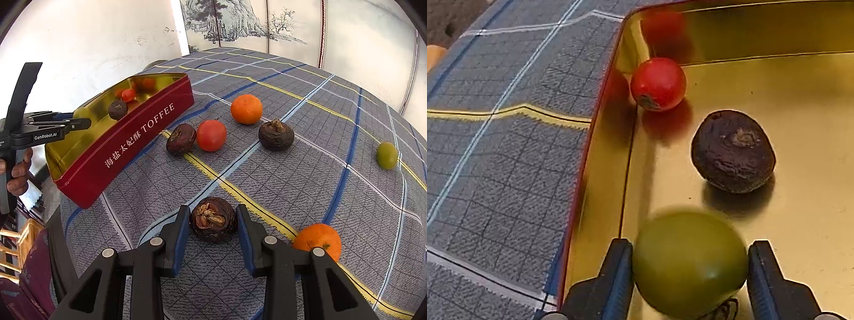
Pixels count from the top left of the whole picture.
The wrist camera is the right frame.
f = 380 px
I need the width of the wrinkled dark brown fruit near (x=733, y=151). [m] About 0.039 m.
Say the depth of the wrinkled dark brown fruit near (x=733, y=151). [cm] About 16.4 cm.
